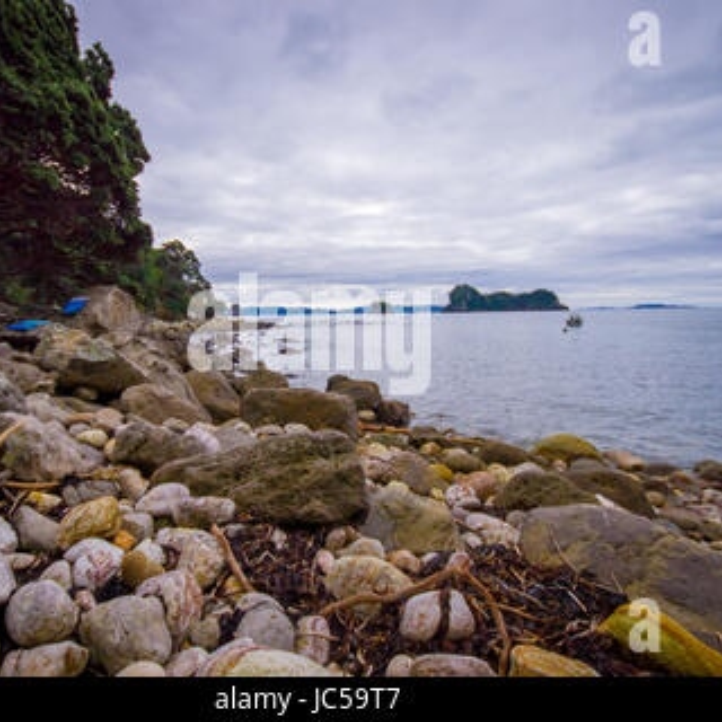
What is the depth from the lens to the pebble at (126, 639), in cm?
145.1
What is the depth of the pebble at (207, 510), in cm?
233.2
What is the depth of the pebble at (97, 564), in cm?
181.0
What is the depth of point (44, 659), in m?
1.364
